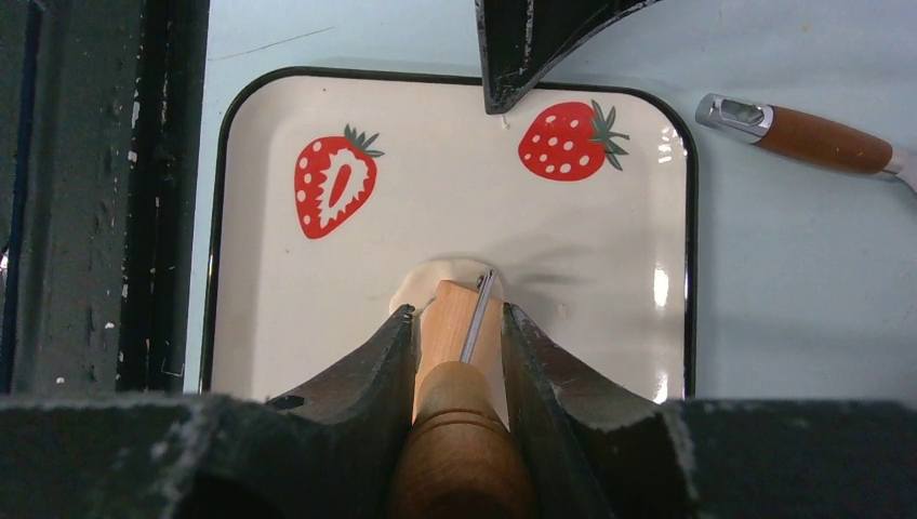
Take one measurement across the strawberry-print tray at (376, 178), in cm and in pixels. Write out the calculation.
Physical span ≈ 26.3 cm
Edges: (214, 232), (693, 242)
Span in pixels = √((693 − 214)² + (242 − 232)²) = 479 px
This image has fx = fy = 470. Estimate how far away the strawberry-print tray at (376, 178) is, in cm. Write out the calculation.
Depth = focal length × physical span / span in pixels = 470 × 26.3 / 479 = 25.8 cm
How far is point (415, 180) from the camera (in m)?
0.27
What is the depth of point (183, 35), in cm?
27.5
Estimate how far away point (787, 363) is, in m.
0.27
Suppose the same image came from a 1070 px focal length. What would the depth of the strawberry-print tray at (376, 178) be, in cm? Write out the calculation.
Depth = focal length × physical span / span in pixels = 1070 × 26.3 / 479 = 58.7 cm
